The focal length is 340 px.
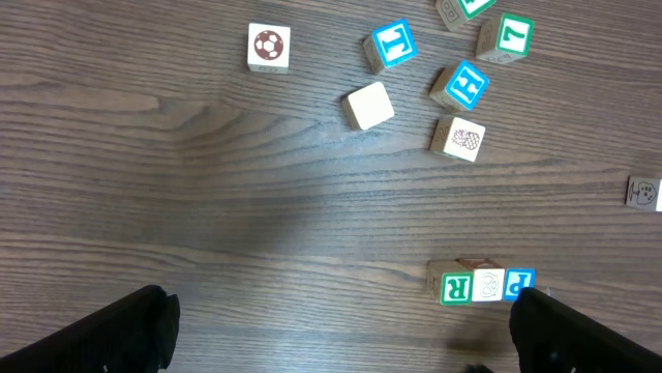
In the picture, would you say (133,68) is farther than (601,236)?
No

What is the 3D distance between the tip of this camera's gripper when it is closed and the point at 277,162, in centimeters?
20.9

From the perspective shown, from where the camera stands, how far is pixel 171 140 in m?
0.277

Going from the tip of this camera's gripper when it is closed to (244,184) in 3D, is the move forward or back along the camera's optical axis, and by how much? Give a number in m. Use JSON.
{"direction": "forward", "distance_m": 0.194}

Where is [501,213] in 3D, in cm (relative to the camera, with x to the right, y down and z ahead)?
(16.5, 2.6, 32.8)

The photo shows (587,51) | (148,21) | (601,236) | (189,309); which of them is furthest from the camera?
(601,236)

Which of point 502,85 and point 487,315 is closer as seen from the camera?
point 502,85

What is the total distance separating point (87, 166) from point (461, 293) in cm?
33.5

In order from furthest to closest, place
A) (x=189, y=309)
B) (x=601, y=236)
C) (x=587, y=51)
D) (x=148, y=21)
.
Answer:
(x=601, y=236)
(x=587, y=51)
(x=189, y=309)
(x=148, y=21)

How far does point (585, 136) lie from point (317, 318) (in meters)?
0.318

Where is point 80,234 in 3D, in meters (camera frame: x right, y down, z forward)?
(-0.209, 0.039, 0.276)

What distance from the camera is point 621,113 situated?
33.2 cm

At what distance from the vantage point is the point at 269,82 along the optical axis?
0.282 m

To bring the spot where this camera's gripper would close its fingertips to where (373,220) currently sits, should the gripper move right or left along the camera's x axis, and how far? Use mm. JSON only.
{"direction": "right", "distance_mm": 39}

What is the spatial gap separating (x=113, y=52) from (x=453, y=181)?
30.9cm

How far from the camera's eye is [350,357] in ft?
1.068

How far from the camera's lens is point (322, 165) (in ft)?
0.974

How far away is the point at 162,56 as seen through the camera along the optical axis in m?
0.268

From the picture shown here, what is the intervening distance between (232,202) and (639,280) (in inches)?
17.16

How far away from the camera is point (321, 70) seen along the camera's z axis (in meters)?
0.287

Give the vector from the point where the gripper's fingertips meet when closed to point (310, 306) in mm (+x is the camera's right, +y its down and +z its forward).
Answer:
(-19, 77, 217)

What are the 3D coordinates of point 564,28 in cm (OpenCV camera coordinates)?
(21.8, -14.9, 31.3)

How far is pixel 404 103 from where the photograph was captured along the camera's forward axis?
0.300m

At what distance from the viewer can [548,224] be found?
1.105 feet

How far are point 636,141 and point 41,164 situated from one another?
54.8cm

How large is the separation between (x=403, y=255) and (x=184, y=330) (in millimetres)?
211

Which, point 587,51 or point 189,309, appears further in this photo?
point 587,51
